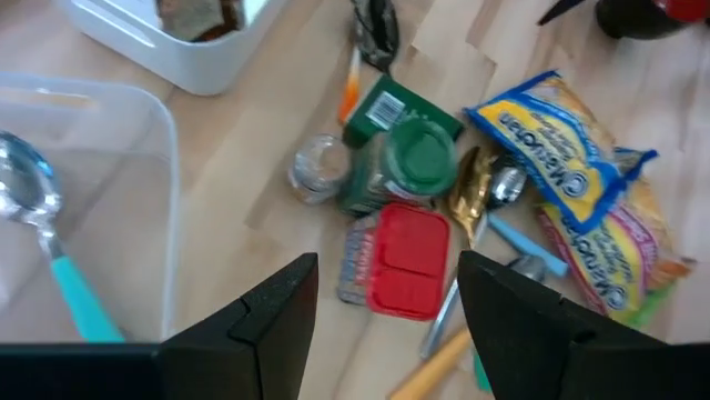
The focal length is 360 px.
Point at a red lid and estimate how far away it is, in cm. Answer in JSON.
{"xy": [407, 268], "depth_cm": 21.0}
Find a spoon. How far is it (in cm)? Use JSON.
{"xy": [30, 196], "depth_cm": 21.2}
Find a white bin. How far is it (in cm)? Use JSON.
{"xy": [201, 66], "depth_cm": 22.4}
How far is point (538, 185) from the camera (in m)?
0.311
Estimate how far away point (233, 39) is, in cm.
21.3
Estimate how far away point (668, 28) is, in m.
0.377
